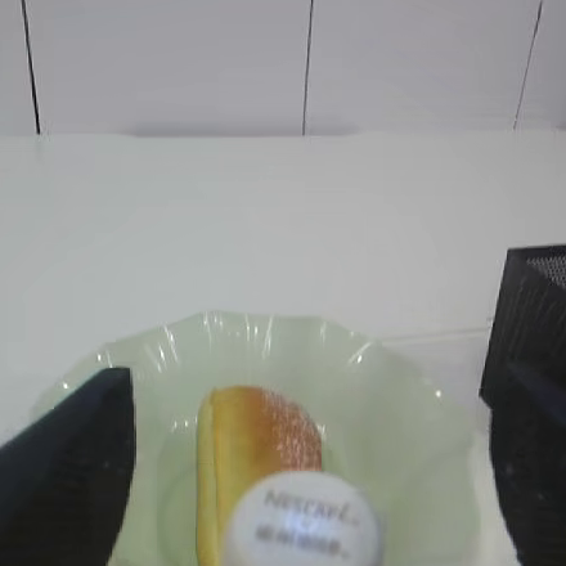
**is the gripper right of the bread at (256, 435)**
yes

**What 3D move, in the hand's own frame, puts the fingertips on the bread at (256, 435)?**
0.025 m to the left, then 0.120 m down, then 0.147 m forward

